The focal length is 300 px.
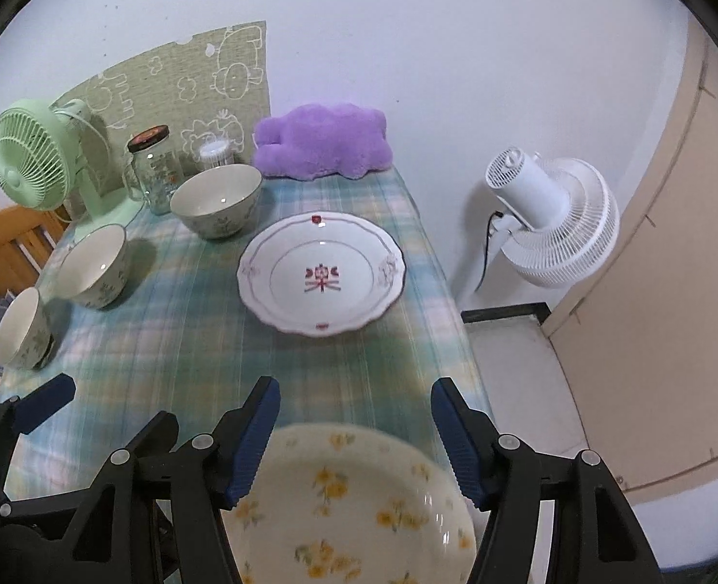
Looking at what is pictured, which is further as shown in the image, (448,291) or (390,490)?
(448,291)

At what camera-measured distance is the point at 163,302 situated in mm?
299

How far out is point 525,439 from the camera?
2.842 feet

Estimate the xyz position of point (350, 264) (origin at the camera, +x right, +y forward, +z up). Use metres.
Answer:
(-0.010, 0.338, 0.031)

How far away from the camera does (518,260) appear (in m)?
0.523

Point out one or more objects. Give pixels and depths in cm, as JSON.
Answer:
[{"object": "white scalloped plate", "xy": [323, 276], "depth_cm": 32.6}, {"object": "white fan", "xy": [546, 217], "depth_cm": 45.4}, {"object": "counter", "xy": [188, 324], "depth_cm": 28.3}, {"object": "yellow-flowered plate", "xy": [347, 517], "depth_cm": 16.7}]

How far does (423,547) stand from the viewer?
0.142 metres

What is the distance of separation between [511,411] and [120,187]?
4.422 ft

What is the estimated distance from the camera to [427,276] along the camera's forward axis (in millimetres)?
341

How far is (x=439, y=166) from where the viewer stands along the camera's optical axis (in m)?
0.580

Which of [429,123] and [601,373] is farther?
[601,373]

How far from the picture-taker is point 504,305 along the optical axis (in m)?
1.106

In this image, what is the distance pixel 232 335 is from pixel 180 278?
0.392ft

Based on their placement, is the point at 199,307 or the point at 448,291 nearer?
the point at 199,307

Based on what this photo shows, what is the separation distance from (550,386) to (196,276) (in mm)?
1252

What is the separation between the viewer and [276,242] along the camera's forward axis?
335 millimetres

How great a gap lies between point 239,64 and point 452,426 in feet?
1.794

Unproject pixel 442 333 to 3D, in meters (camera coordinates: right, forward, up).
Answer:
(0.085, 0.294, -0.041)
